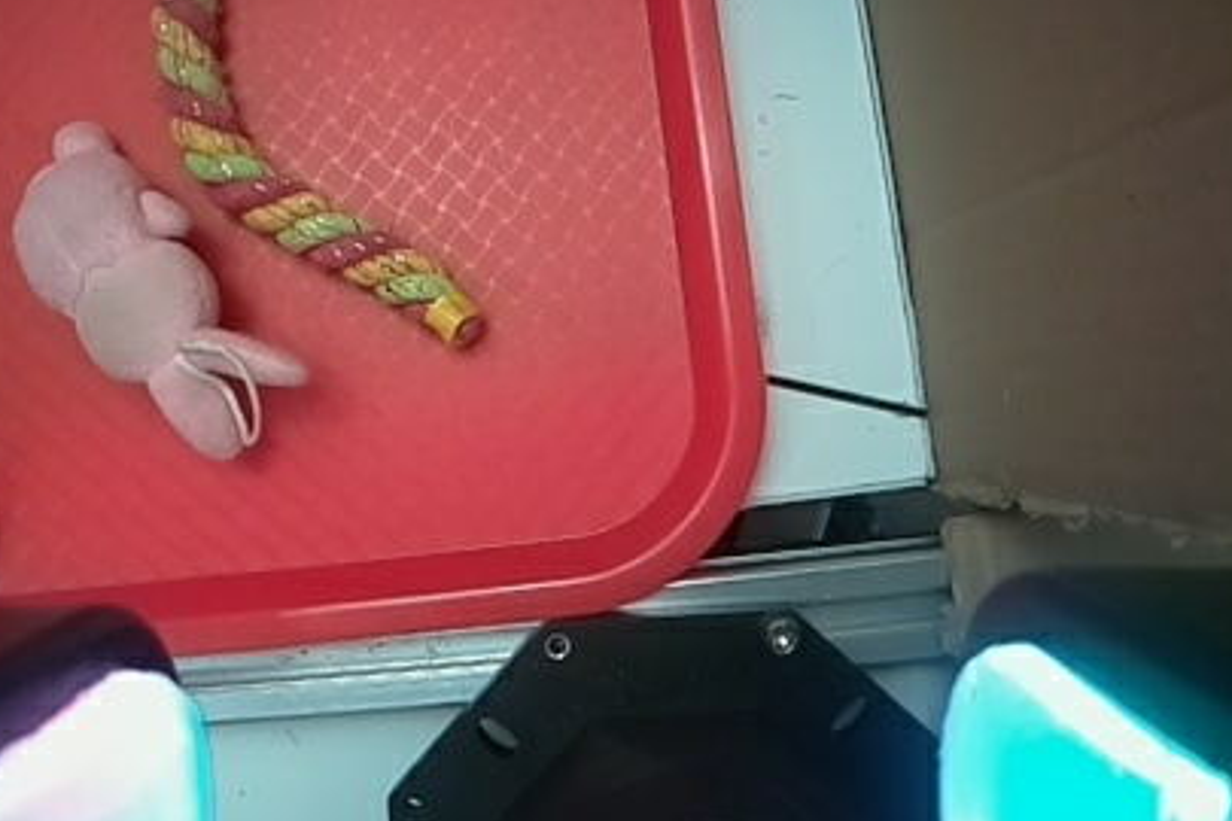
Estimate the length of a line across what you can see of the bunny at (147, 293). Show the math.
True size ≈ 3.8 cm
Edge pixels: (84, 348), (196, 253)
Apparent size = √((196 - 84)² + (348 - 253)²) = 147 px
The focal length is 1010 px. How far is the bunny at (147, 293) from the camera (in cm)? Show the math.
Distance = focal length × true size / apparent size = 1010 × 3.8 / 147 = 26.1 cm
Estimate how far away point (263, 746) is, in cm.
28.3
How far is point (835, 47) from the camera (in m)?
0.293
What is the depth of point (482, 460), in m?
0.286
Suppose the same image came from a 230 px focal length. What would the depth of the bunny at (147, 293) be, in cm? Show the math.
Distance = focal length × true size / apparent size = 230 × 3.8 / 147 = 5.9 cm
